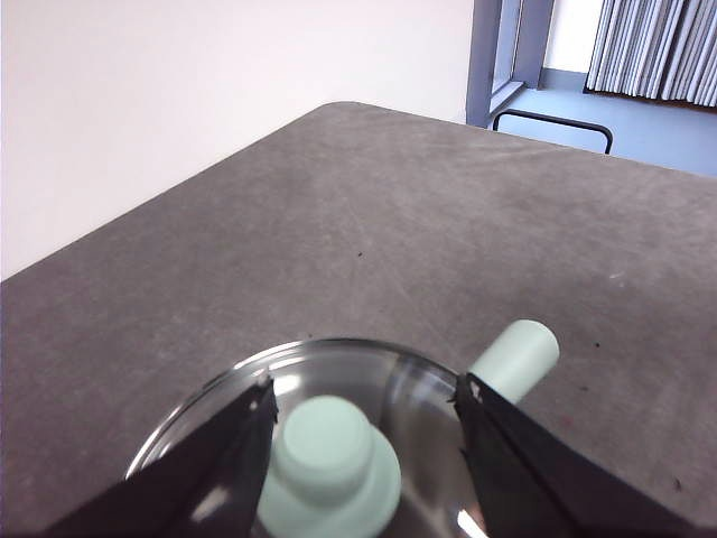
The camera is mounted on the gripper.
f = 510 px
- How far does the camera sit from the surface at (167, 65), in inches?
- Estimated at 23.7 inches.
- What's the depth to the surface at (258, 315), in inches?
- Roughly 18.7 inches.
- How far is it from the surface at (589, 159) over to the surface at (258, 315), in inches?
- The distance is about 20.0 inches.
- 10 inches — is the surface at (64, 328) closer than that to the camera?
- no
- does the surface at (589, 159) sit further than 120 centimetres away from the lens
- no
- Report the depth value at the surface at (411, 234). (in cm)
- About 57.4 centimetres.
